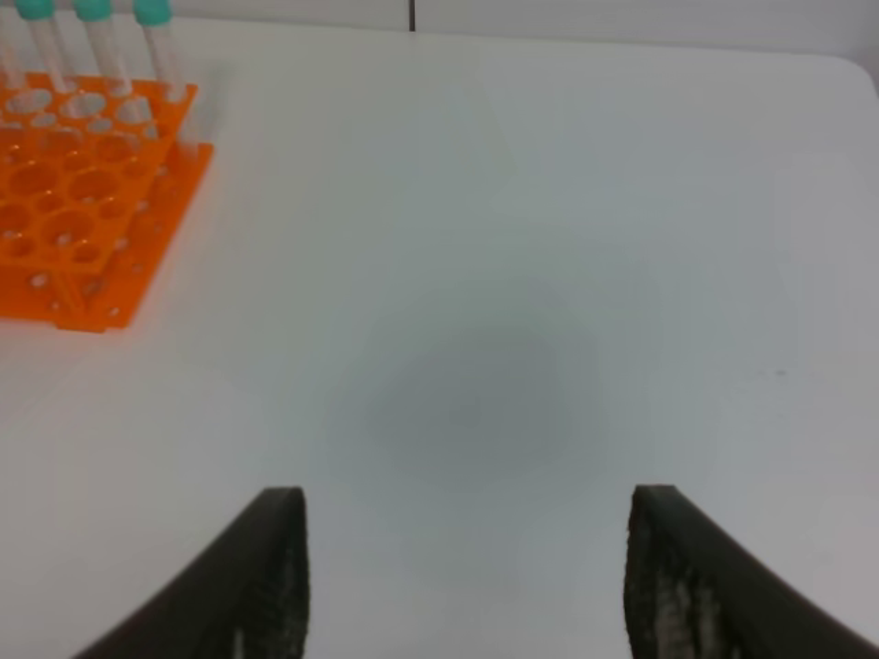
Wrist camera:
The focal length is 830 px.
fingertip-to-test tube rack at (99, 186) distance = 0.407 metres.
